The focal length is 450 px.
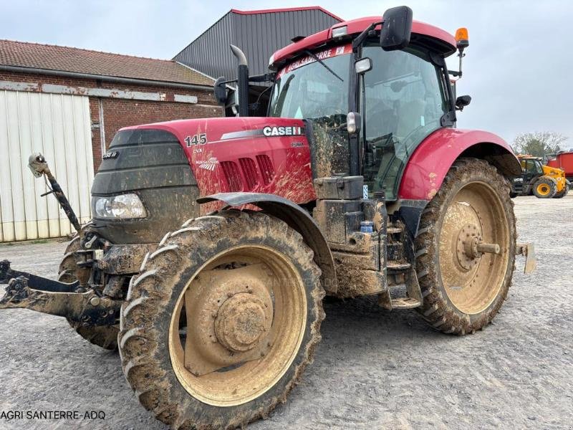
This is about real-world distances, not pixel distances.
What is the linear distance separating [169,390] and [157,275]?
1.90 ft

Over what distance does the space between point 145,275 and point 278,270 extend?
0.86 m

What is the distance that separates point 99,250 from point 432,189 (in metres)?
2.46

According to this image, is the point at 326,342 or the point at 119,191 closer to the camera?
the point at 119,191

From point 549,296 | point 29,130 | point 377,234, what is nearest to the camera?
point 377,234

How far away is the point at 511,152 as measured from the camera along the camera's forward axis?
4.39 meters

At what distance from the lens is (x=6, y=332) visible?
4281 mm

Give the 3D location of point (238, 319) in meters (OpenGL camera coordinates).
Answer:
(-0.27, -0.60, -2.58)

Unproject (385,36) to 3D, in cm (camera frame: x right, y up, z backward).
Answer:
(67, 122, -307)

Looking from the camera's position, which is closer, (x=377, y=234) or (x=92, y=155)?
(x=377, y=234)

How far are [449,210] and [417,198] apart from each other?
58cm

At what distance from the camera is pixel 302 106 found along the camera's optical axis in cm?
383

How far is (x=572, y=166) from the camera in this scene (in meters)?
27.5

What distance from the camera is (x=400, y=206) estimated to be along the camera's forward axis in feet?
12.0

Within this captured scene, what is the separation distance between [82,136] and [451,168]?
11010 millimetres

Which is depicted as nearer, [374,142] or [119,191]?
[119,191]

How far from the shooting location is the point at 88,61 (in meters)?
14.1

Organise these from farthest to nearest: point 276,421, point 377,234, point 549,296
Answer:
1. point 549,296
2. point 377,234
3. point 276,421

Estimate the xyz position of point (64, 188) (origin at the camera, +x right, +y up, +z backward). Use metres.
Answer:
(-5.84, 0.71, -11.91)

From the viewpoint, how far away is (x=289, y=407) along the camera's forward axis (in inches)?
107

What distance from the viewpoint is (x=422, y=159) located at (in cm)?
366

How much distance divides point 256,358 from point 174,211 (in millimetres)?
1054

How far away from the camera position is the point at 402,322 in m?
4.23
